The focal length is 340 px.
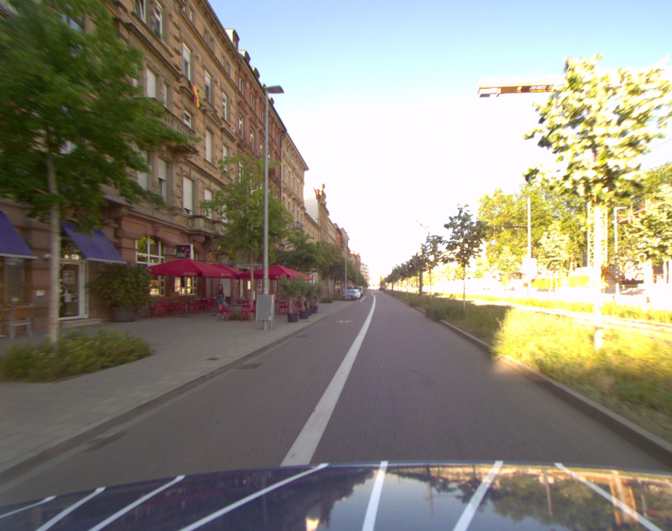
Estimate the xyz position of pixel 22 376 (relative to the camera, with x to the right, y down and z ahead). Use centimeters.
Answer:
(-486, 180, 605)

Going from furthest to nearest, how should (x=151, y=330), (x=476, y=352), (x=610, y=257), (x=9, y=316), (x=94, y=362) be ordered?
1. (x=610, y=257)
2. (x=151, y=330)
3. (x=9, y=316)
4. (x=476, y=352)
5. (x=94, y=362)

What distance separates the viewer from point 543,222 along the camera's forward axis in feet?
216

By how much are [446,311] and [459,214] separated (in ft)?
15.1

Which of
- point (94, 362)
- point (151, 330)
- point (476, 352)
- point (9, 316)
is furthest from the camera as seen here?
point (151, 330)

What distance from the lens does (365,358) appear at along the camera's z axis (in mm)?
7962

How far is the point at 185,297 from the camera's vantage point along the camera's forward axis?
20494 mm

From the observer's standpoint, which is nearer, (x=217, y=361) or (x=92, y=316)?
(x=217, y=361)

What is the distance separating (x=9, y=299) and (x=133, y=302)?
3427 mm

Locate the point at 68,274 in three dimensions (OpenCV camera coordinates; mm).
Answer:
(-9169, 409, 13438)

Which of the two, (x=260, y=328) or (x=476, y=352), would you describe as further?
(x=260, y=328)

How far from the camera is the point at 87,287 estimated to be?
45.0 ft

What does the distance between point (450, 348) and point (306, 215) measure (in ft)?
145

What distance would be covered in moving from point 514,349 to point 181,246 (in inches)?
670

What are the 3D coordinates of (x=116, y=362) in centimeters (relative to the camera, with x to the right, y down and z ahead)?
(-405, 186, 696)

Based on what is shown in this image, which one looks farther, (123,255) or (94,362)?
(123,255)

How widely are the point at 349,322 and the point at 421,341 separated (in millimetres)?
7057

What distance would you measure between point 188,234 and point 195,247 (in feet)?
3.85

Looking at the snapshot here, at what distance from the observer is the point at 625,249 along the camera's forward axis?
62.0 meters

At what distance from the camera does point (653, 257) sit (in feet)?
48.1

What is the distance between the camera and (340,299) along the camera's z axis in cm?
4178

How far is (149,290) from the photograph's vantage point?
14923mm

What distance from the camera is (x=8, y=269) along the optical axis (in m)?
11.2
